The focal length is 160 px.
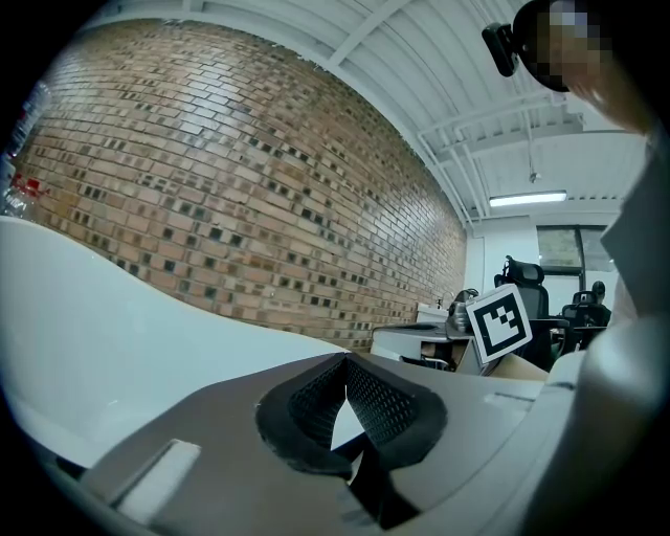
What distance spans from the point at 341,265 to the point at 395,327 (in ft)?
2.28

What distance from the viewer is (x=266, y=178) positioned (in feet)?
2.09

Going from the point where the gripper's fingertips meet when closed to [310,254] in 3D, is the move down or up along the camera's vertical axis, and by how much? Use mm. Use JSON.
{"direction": "up", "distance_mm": 126}

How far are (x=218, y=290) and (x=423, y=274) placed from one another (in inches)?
64.51

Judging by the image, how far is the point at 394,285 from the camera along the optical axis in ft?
3.92

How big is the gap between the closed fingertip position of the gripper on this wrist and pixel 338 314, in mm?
817

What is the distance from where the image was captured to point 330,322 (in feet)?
2.85

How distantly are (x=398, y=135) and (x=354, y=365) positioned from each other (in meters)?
1.93

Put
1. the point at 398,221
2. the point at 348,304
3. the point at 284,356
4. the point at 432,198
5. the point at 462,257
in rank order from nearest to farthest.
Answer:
the point at 284,356 < the point at 348,304 < the point at 398,221 < the point at 432,198 < the point at 462,257

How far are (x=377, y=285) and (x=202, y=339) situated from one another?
3.319 ft

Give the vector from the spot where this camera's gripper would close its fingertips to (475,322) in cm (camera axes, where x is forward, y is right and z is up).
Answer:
(1.7, 13.3, -0.1)

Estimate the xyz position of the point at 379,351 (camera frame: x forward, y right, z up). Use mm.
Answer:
(907, 259, -513)

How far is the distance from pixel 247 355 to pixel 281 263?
1.405 ft

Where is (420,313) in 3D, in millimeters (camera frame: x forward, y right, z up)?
(1409, 800, -431)

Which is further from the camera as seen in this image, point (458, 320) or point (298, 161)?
point (298, 161)

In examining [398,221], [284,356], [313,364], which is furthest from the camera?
[398,221]

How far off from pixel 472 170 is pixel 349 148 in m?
2.08

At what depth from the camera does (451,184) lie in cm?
180.6

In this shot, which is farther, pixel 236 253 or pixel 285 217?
pixel 285 217

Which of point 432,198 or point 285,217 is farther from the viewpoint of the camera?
point 432,198

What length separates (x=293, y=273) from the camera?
737mm

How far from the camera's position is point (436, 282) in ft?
5.53

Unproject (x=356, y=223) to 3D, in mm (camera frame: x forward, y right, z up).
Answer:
(952, 115, 284)

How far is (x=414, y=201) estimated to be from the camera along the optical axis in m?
1.37

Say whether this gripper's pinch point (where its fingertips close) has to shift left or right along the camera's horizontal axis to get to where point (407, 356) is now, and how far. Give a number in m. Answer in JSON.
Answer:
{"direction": "right", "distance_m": 0.082}

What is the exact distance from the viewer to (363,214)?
3.230 feet

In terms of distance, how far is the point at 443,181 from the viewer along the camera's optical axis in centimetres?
188.6
